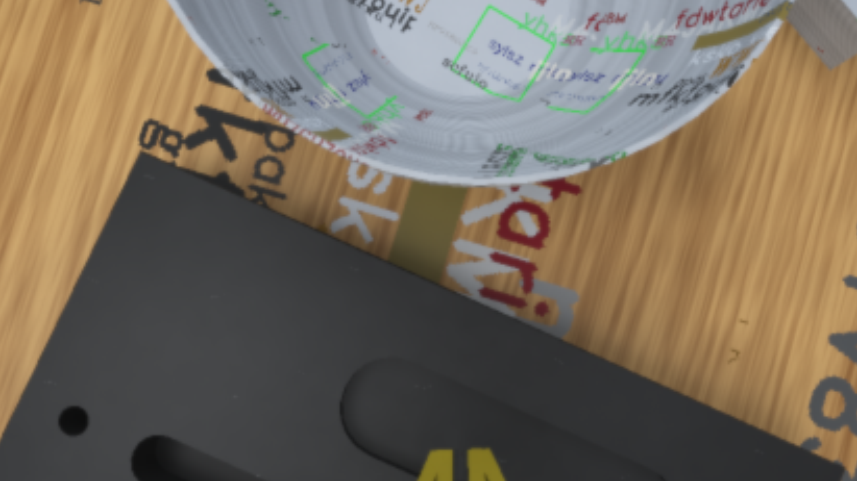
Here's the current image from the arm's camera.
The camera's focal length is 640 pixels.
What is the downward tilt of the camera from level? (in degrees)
about 83 degrees
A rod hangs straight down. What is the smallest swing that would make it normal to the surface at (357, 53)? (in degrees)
about 45 degrees
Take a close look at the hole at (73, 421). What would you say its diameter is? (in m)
about 0.007 m
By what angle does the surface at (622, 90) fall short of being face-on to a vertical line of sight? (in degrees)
about 55 degrees
